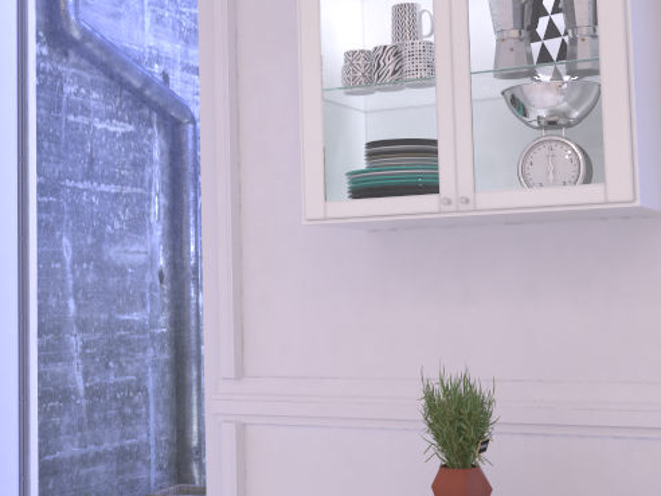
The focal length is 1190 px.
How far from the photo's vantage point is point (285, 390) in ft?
11.2

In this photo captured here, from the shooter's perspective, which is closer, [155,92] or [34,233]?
[34,233]

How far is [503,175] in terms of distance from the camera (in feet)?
9.00

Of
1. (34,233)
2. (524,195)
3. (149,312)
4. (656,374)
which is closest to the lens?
(524,195)

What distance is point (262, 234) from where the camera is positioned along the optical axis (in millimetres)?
3469

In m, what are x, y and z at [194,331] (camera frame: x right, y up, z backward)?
(-0.53, -0.32, -4.58)

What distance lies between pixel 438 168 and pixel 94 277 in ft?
6.24

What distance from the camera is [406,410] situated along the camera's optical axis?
10.6 ft

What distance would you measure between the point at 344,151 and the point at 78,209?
5.50 feet

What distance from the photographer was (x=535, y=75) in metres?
2.72

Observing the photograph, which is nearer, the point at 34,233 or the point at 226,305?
the point at 226,305

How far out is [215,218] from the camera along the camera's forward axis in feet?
11.8

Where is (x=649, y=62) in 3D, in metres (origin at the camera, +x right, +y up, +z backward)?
(0.74, 0.43, -2.80)

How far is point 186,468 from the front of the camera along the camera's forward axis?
4.54m

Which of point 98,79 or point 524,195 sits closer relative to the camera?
point 524,195

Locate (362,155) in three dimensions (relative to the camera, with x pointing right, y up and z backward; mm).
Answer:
(76, 226, -2900)

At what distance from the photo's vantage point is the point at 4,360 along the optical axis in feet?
13.2

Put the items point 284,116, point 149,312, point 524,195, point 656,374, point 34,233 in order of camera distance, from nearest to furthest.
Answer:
1. point 524,195
2. point 656,374
3. point 284,116
4. point 34,233
5. point 149,312

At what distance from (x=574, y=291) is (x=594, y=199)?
469 mm

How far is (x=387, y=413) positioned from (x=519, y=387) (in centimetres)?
37

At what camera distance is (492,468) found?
3.15 metres

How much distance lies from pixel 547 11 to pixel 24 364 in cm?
231

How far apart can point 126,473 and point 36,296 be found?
749 mm
